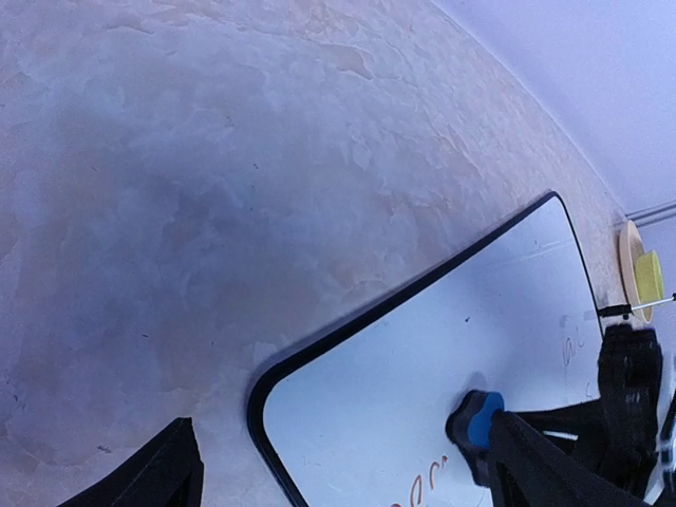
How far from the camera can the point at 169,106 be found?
0.158 m

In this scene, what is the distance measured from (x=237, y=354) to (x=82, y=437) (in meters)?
0.075

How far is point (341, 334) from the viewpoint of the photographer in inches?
7.18

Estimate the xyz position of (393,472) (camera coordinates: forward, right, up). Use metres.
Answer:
(0.179, 0.030, -0.119)

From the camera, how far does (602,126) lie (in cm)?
49.9

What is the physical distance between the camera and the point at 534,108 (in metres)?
0.436

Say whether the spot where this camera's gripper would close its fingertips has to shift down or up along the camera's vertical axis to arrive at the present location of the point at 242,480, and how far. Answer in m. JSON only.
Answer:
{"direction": "down", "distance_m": 0.046}

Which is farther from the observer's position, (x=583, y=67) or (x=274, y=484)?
(x=583, y=67)

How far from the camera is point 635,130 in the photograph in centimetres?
48.1

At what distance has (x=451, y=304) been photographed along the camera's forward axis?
23.4cm

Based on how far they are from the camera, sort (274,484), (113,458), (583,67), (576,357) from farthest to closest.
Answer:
(583,67), (576,357), (274,484), (113,458)

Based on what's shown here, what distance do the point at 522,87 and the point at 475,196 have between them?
0.273 meters

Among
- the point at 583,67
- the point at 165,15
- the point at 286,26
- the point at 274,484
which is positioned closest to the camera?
the point at 274,484

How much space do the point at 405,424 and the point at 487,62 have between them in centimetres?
40.1

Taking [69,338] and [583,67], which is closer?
[69,338]

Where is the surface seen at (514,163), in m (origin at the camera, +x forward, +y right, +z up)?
(0.344, 0.179, 0.093)

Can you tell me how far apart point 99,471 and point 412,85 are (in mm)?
313

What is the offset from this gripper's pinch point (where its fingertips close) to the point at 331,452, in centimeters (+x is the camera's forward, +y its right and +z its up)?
(6.9, -0.5, -4.5)

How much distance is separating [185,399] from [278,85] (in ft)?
0.557

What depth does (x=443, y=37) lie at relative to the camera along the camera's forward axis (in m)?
0.333

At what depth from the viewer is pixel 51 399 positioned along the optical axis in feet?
0.339

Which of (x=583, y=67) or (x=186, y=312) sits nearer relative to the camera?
(x=186, y=312)

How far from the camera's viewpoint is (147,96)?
0.152 m

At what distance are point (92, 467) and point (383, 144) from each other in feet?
0.773

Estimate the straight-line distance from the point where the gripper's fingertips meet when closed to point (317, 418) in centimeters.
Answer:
7.5

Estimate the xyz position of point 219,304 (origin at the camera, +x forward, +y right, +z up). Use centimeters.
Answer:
(15.2, -5.1, -2.1)

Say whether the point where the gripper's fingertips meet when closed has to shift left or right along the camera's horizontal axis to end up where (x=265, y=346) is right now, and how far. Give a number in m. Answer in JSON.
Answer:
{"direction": "left", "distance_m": 0.034}
